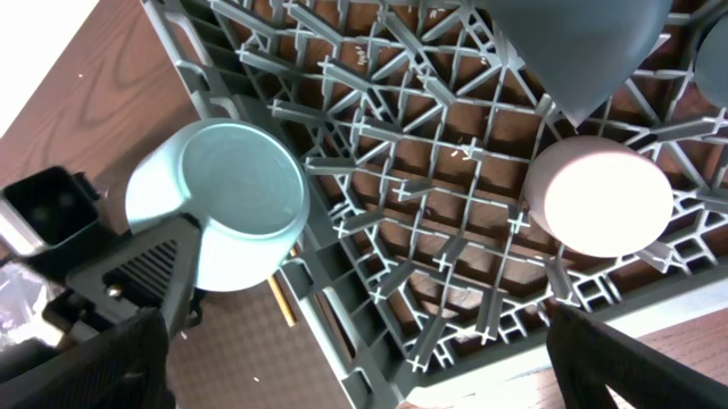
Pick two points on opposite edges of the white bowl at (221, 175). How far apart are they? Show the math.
Actual size ≈ 9.8 cm
Opposite edges: (159, 147), (286, 255)
Size in the image = √((286 - 159)² + (255 - 147)²) = 167 px
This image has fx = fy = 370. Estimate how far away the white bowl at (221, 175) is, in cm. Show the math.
Depth = focal length × actual size / size in the image = 370 × 9.8 / 167 = 21.7 cm
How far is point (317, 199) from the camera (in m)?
0.355
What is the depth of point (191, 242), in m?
0.195
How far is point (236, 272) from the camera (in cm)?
22.5
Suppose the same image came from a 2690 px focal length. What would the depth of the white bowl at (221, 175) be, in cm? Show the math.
Depth = focal length × actual size / size in the image = 2690 × 9.8 / 167 = 157.9 cm
